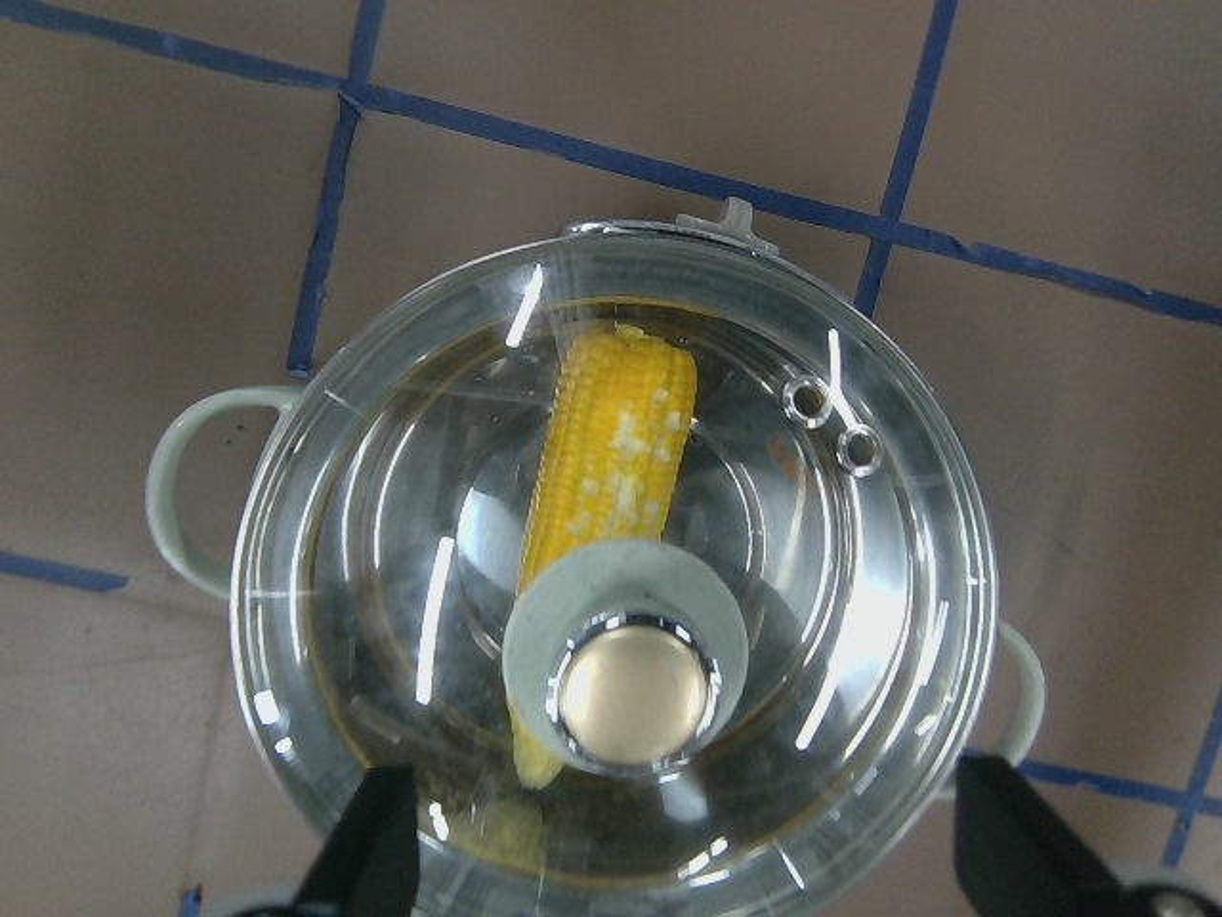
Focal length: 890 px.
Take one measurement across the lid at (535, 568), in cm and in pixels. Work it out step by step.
Real span ≈ 23.9 cm
Endpoints: (235, 567), (991, 572)
Apparent span = √((991 - 235)² + (572 - 567)²) = 756 px
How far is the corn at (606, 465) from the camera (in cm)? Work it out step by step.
Real span ≈ 4.9 cm
Endpoints: (543, 451), (675, 481)
Apparent span = √((675 - 543)² + (481 - 451)²) = 135 px
Distance from the camera = focal length · real span / apparent span = 890 · 4.9 / 135 = 32.3 cm
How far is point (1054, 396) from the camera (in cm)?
41.9
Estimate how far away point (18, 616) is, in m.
0.404
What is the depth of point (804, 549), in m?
0.362
